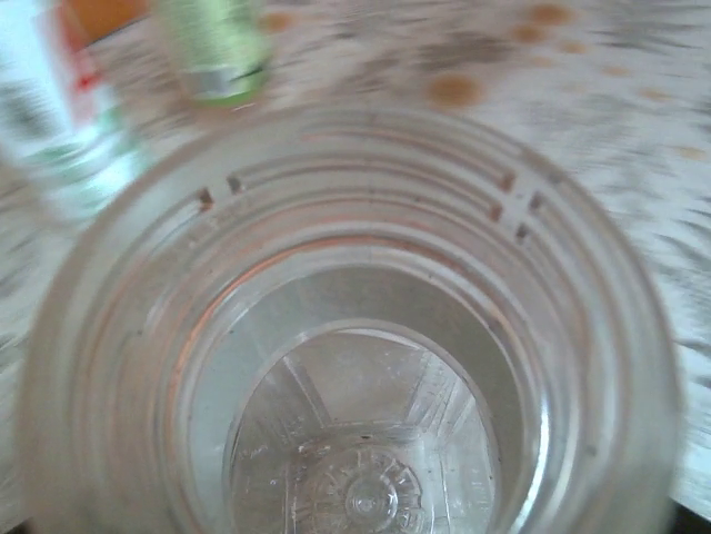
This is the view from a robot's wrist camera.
depth check: the spot at pixel (680, 230) beyond the spot at pixel (540, 89)? (yes/no)
No

For the log: distance between the open bottle at (356, 323) and the spot at pixel (19, 496)?
Roughly 166 mm in a straight line.

What depth would a depth sensor at the camera report for the spot at pixel (264, 327)?
227 mm, roughly.

